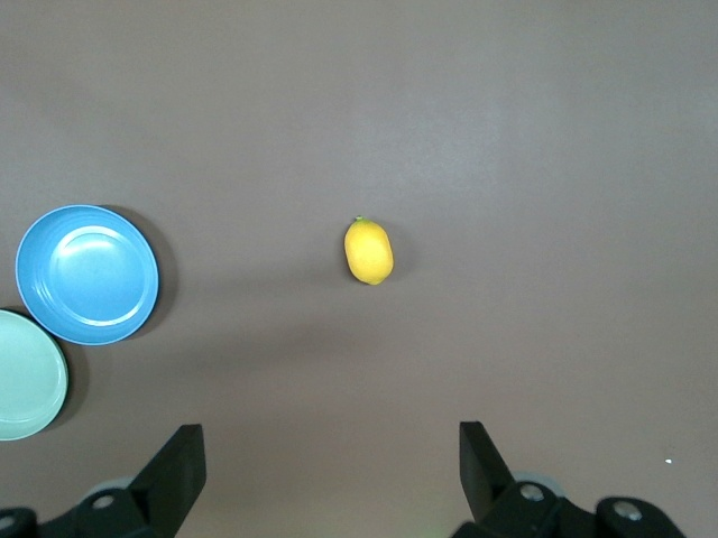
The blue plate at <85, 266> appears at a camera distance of 615mm.
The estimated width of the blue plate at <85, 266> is 199mm.
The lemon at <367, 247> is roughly 57mm across.
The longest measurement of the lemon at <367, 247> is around 91mm.
